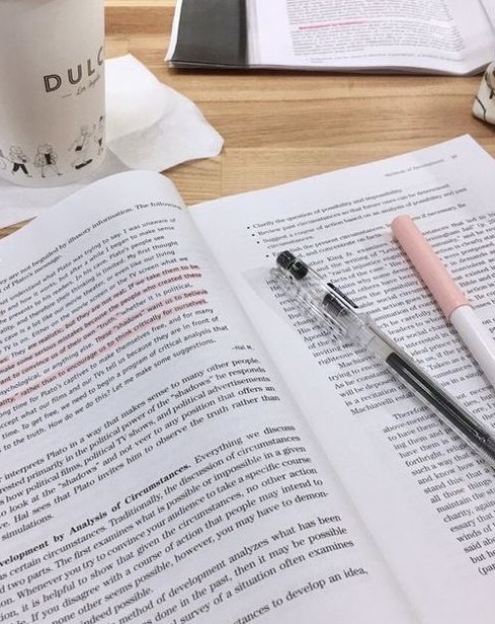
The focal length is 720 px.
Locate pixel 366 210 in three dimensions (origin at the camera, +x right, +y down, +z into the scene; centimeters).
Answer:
(8, -7, 50)

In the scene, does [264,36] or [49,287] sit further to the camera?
[264,36]

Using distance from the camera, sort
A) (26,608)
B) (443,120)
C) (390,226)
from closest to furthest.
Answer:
1. (26,608)
2. (390,226)
3. (443,120)

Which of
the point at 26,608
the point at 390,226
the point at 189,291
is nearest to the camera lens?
the point at 26,608

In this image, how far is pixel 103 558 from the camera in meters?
0.30

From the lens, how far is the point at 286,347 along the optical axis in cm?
40

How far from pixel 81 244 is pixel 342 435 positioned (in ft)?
0.64

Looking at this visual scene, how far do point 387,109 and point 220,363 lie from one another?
13.1 inches

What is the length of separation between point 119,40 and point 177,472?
1.62ft

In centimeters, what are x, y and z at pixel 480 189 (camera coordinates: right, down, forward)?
(16, -9, 52)

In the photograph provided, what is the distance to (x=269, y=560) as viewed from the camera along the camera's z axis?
11.1 inches

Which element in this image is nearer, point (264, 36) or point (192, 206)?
point (192, 206)

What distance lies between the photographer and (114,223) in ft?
1.43

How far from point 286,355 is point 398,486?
10cm

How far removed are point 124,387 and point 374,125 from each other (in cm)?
33

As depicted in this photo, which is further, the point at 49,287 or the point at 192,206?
the point at 192,206

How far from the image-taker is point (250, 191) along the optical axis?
0.52 metres

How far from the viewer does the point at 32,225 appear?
46 centimetres

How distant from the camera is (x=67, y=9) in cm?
44

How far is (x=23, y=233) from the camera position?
18.2 inches

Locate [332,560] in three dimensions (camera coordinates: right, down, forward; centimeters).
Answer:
(3, 10, 28)

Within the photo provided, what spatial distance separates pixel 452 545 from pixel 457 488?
0.03 metres

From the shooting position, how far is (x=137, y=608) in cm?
28
